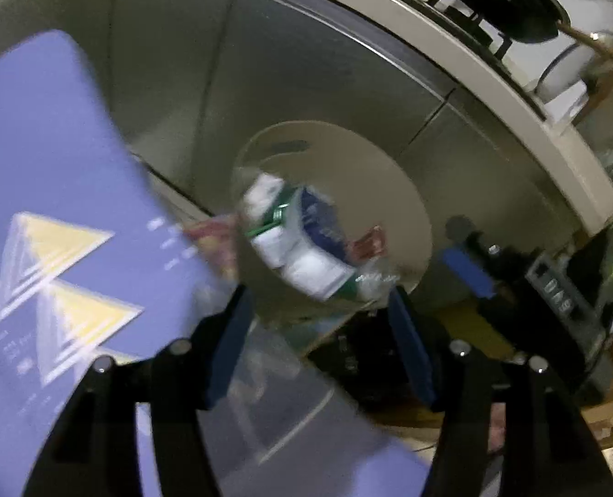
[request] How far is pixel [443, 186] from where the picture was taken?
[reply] Approx. 41.7 cm.
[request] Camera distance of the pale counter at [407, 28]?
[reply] Approx. 25.6 cm.
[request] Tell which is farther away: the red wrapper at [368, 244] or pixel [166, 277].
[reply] The red wrapper at [368, 244].
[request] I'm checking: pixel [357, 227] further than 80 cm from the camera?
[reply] No.
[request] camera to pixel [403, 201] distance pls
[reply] Approx. 31.8 cm.
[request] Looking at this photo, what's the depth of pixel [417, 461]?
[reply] Approx. 15.0 cm.
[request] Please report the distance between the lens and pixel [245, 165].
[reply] Approx. 25.0 cm.
